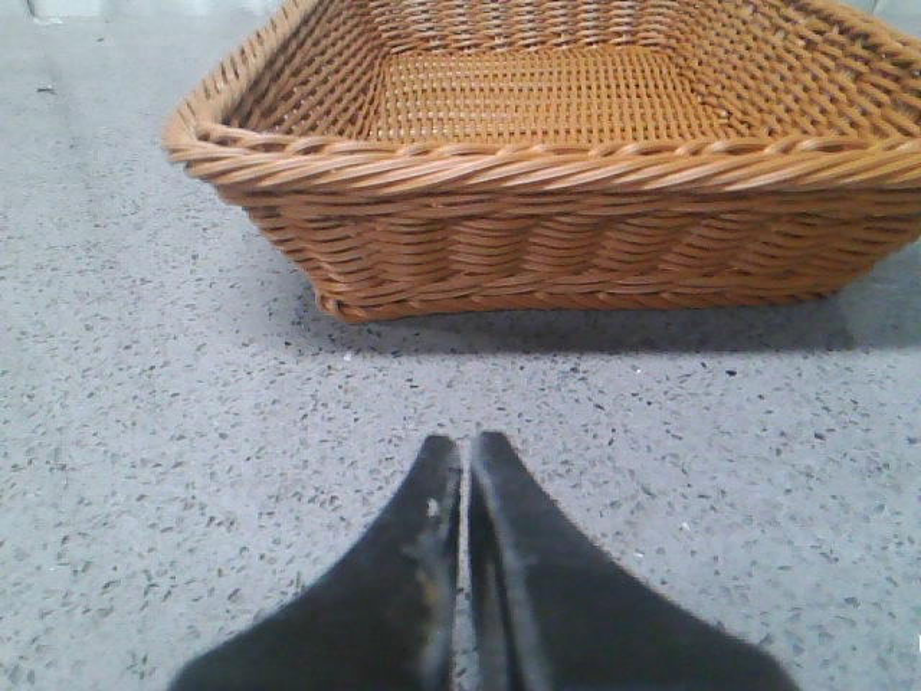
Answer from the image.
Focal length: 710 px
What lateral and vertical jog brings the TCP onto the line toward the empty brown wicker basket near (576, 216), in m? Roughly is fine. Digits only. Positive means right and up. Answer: (0.03, 0.03)
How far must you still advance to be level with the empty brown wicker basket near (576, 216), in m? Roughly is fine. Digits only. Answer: 0.09
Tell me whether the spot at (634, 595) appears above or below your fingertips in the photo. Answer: below
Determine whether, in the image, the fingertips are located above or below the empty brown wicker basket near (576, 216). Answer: below
